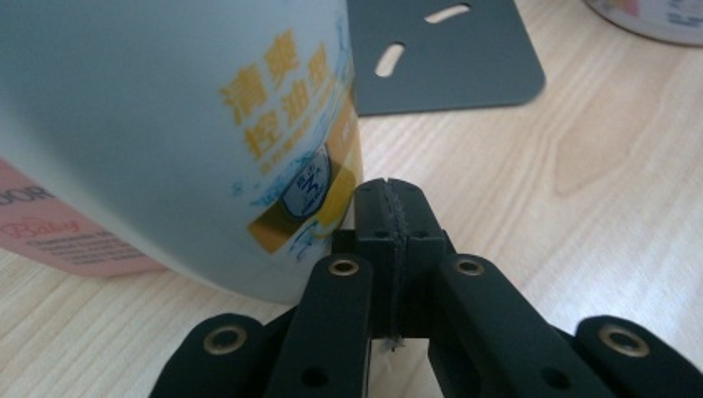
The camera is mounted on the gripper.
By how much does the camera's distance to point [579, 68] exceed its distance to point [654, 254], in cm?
Around 4.4 cm
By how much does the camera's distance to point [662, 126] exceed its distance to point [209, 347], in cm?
Around 8.7 cm
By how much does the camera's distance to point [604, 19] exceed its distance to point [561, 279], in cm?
Around 6.0 cm
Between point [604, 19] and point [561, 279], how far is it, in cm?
Around 14.3 cm
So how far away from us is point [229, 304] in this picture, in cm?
Around 12.3 cm
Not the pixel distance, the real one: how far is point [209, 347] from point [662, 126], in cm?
Around 17.9 cm
